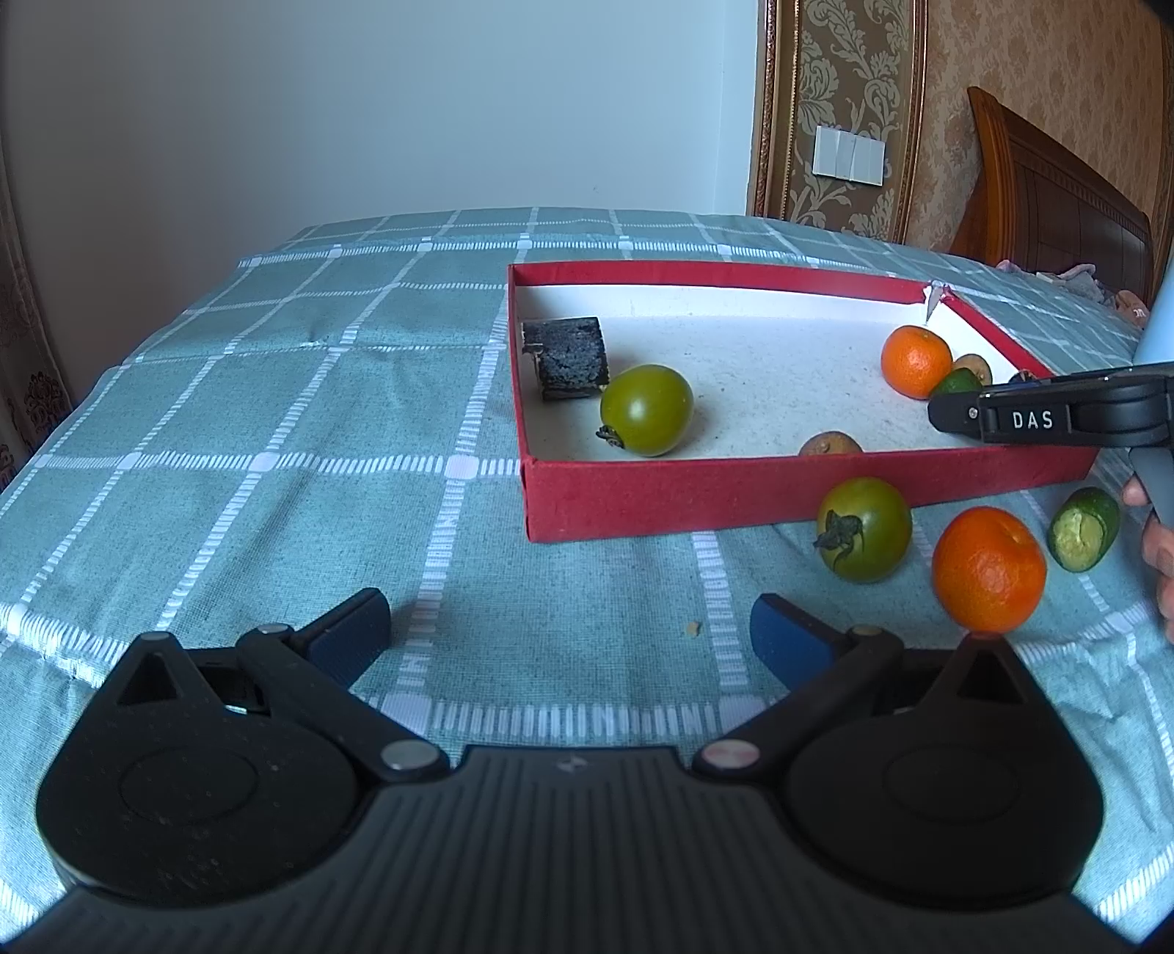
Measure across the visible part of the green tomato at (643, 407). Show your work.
Actual size ≈ 3.4 cm
Opposite edges: (603, 394), (689, 423)
Apparent size = √((689 - 603)² + (423 - 394)²) = 91 px
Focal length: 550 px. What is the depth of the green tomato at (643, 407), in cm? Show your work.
Distance = focal length · actual size / apparent size = 550 · 3.4 / 91 = 20.5 cm
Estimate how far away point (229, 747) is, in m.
0.053
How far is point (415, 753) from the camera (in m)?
0.061
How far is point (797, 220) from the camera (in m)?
0.825
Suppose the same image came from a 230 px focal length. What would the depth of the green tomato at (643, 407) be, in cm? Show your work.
Distance = focal length · actual size / apparent size = 230 · 3.4 / 91 = 8.6 cm
